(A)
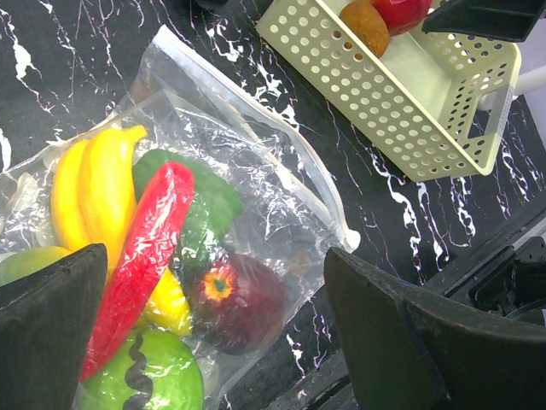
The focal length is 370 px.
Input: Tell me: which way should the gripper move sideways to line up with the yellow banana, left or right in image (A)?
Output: left
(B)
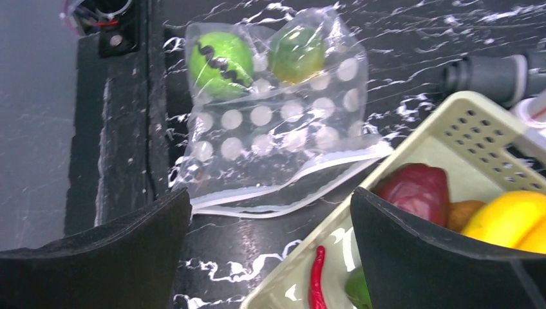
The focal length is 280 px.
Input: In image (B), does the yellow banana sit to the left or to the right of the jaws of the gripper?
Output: right
